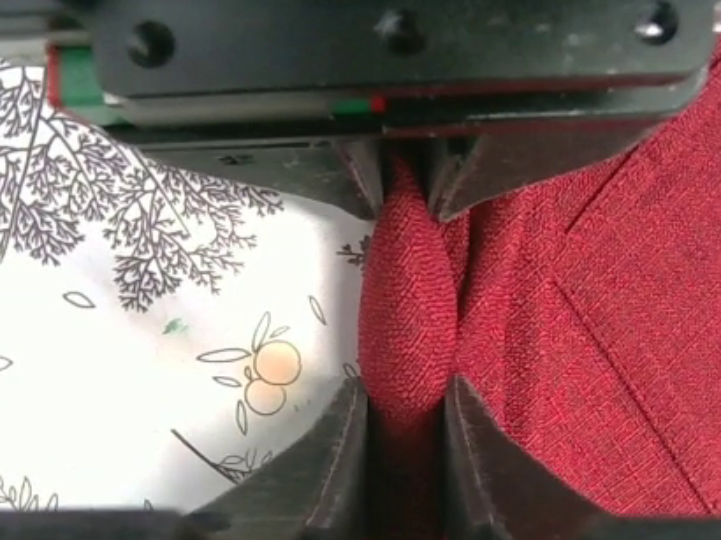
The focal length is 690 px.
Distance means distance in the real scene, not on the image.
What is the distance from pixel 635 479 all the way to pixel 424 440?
72 mm

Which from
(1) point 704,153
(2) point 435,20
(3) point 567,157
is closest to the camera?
(2) point 435,20

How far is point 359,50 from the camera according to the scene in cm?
5.5

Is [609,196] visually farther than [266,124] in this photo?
Yes

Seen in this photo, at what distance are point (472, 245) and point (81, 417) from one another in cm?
8.9

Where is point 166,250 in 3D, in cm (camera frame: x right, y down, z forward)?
(-3.9, -0.4, 14.2)

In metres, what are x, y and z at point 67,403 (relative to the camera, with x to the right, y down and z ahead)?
(-0.057, 0.026, 0.138)

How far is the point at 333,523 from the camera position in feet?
0.243

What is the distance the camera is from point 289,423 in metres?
0.150

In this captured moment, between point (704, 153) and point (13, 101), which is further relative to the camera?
point (704, 153)

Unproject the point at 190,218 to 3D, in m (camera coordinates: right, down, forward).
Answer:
(-0.034, -0.010, 0.144)

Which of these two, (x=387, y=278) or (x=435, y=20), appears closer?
(x=435, y=20)

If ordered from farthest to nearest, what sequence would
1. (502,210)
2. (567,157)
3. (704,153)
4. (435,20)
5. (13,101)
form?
(704,153), (502,210), (13,101), (567,157), (435,20)

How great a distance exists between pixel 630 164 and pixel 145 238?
0.116 metres

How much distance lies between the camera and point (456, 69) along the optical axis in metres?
0.056

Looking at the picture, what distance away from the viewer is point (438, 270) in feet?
0.459

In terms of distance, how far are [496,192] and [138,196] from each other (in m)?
0.072

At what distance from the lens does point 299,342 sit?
0.150 m

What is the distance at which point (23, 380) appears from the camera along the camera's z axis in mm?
136

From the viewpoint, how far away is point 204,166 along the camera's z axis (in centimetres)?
8.5

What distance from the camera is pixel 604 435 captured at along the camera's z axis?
0.560 feet

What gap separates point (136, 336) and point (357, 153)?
0.078 m
